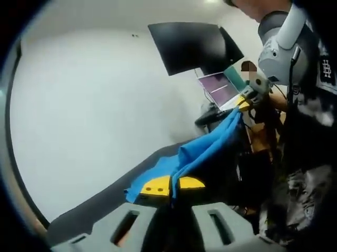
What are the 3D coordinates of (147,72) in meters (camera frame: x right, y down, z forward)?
(-0.264, -0.625, 1.171)

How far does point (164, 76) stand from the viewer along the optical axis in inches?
52.53

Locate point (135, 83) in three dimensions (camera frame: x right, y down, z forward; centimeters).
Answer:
(-35.3, -43.1, 101.5)

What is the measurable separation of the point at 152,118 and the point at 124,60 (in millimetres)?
736

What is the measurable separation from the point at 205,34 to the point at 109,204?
1169mm

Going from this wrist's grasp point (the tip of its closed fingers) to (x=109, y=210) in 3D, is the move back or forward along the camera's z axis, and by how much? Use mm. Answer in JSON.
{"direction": "forward", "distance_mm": 163}

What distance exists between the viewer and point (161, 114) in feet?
3.728

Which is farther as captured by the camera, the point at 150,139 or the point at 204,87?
the point at 150,139

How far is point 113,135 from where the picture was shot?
29.25 inches

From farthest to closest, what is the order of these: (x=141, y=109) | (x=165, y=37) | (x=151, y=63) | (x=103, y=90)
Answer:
(x=151, y=63) → (x=141, y=109) → (x=103, y=90) → (x=165, y=37)

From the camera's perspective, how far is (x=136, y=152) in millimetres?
839

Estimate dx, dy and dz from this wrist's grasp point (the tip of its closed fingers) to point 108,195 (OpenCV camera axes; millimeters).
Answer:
(-332, 317, 315)

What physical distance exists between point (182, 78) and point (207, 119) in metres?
0.734

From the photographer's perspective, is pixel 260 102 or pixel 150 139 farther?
pixel 150 139

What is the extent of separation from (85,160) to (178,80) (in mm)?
1467

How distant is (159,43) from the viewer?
49.9 cm

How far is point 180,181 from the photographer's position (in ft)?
0.294

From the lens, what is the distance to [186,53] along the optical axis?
56.4 centimetres

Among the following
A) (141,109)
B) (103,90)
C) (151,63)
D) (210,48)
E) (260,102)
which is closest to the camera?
(260,102)

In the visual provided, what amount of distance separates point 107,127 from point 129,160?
30.1 centimetres

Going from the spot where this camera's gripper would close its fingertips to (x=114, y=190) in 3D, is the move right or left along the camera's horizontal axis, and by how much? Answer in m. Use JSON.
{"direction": "left", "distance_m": 0.306}

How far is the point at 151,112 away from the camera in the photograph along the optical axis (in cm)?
104.7

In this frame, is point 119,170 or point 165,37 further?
point 119,170

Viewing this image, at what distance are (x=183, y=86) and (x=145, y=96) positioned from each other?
715 millimetres

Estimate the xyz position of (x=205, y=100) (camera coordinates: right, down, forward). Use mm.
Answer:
(604, -451, 1845)

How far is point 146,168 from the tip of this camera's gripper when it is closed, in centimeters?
54.1

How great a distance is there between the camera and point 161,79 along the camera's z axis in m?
1.282
